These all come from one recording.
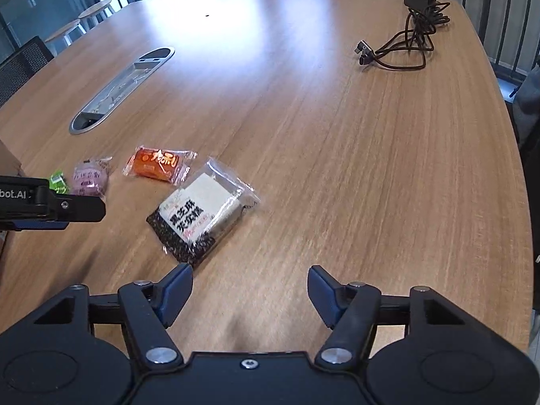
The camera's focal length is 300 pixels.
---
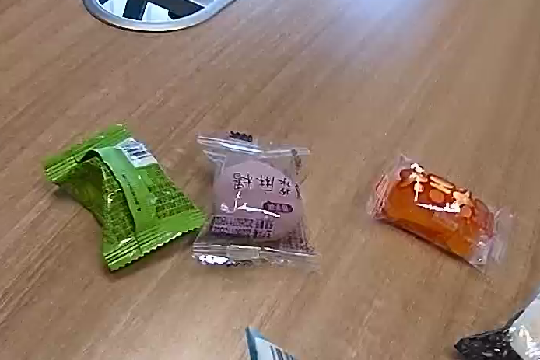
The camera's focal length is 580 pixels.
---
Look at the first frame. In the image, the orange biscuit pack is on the left.
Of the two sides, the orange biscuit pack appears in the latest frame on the right.
